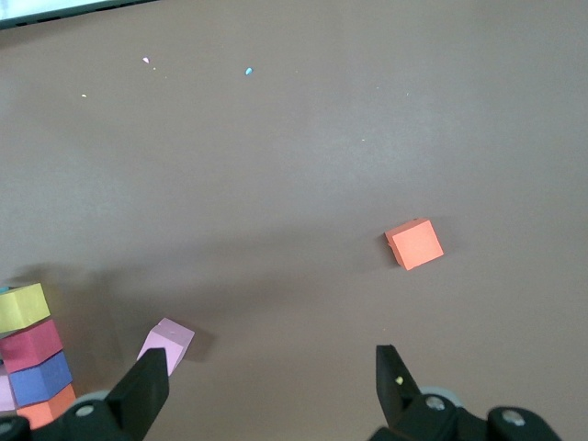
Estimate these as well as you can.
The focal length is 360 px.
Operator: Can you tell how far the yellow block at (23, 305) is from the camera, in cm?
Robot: Along the camera's viewing axis, the yellow block at (23, 305) is 59.8 centimeters out.
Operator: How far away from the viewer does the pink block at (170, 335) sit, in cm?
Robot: In camera coordinates, the pink block at (170, 335) has a depth of 59.3 centimeters.
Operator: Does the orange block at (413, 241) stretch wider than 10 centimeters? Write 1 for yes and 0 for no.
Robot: 0
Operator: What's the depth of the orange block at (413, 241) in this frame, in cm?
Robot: The camera sees the orange block at (413, 241) at a depth of 54.2 centimeters.
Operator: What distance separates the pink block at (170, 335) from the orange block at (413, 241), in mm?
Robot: The real-world distance between the pink block at (170, 335) and the orange block at (413, 241) is approximately 425 millimeters.
